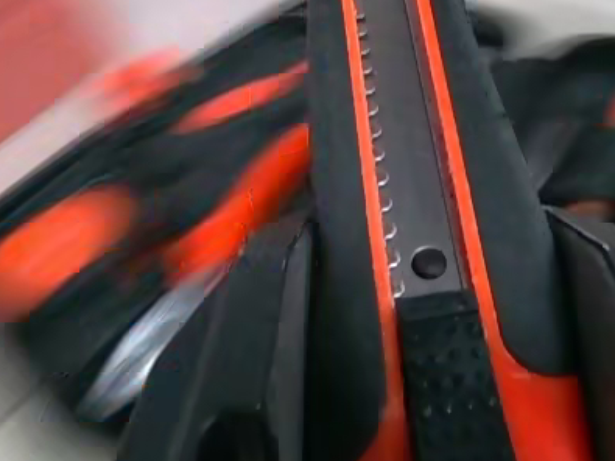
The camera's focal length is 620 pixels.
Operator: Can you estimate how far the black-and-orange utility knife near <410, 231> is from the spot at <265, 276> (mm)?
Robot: 27 millimeters
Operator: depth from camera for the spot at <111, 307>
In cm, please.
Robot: 20.0 centimeters
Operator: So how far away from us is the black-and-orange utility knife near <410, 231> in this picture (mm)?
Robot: 93 millimeters
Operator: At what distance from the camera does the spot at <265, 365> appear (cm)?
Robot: 6.3 centimeters
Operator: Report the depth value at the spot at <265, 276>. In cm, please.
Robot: 7.5 centimeters
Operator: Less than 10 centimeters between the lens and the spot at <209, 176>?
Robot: no
